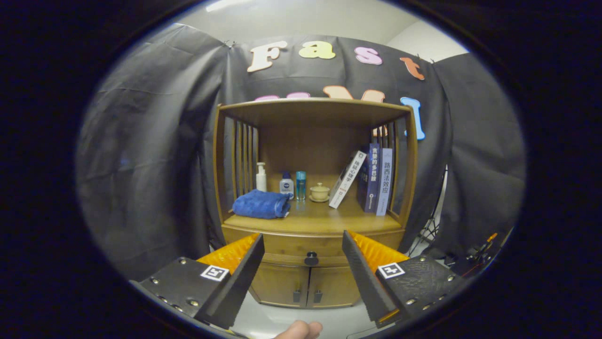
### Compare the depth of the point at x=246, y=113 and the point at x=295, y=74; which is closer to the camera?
point at x=246, y=113

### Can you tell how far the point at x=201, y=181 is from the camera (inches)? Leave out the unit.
38.1

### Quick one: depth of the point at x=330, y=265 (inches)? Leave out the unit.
14.8

